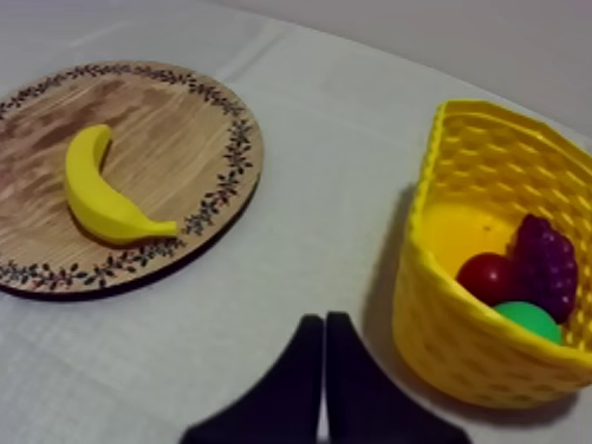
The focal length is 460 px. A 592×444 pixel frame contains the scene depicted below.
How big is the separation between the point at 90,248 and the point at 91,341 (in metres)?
0.070

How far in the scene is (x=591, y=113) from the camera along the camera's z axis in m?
0.530

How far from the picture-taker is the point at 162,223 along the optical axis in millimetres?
306

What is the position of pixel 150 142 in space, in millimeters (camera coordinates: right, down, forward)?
(-131, -71, 394)

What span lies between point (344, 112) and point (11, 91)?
37.2 cm

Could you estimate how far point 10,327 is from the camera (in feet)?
0.843

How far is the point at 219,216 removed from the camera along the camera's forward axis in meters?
0.333

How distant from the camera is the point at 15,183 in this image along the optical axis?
338 mm

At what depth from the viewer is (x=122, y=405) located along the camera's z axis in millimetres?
240

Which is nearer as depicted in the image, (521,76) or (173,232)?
(173,232)

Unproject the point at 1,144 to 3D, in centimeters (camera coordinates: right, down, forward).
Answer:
(-28.0, -7.2, 36.5)

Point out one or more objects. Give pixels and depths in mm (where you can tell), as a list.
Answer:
- green fruit (527, 320)
- board (169, 129): 410 mm
- small red fruit (483, 276): 300 mm

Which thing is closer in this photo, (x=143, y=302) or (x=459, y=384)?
(x=459, y=384)

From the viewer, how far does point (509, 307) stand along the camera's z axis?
0.269m

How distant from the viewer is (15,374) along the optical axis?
0.237 metres

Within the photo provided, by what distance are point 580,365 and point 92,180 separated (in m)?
0.329

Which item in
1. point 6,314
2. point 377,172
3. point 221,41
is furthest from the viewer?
point 221,41

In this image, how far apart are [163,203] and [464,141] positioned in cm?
24.5
